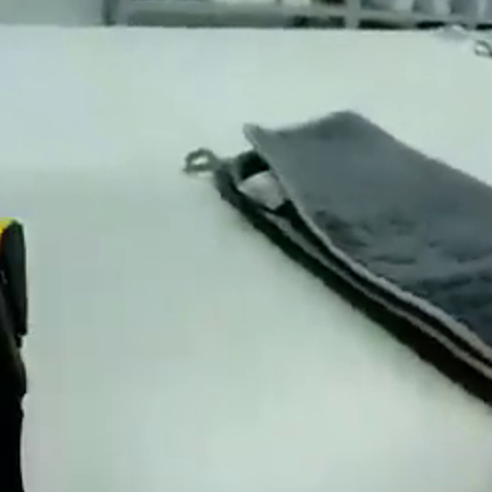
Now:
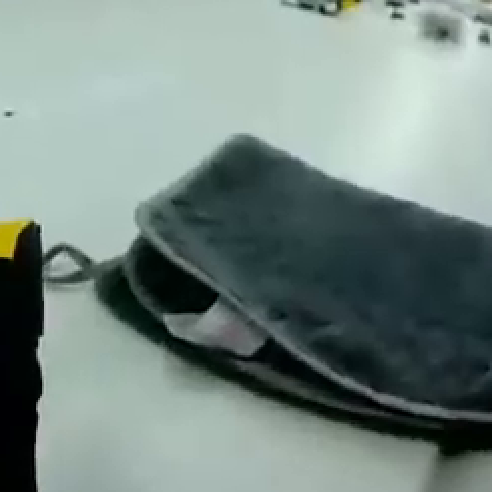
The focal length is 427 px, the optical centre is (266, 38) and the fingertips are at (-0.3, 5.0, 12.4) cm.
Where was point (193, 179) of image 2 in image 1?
[301, 127]
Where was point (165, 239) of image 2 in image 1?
[265, 152]
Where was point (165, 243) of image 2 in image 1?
[266, 155]
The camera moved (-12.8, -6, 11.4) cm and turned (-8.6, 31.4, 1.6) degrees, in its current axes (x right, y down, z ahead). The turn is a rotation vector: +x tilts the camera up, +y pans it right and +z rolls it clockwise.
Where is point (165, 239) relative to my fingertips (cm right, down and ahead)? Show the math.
In image 1: (265, 152)
Lens distortion: too large to triangulate
Depth ≈ 18.1 cm
Right of the camera ≈ -4.8 cm
Down from the camera ≈ 9.5 cm
Offset = (right, down, depth) - fingertips = (-4.8, 9.5, 18.1) - (-0.3, 5.0, 12.4) = (-4.5, 4.5, 5.7) cm
Between the fingers? no
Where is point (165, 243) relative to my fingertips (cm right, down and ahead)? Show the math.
In image 1: (266, 155)
Lens distortion: too large to triangulate
Depth ≈ 17.5 cm
Right of the camera ≈ -4.6 cm
Down from the camera ≈ 9.4 cm
Offset = (right, down, depth) - fingertips = (-4.6, 9.4, 17.5) - (-0.3, 5.0, 12.4) = (-4.3, 4.4, 5.1) cm
Between the fingers? no
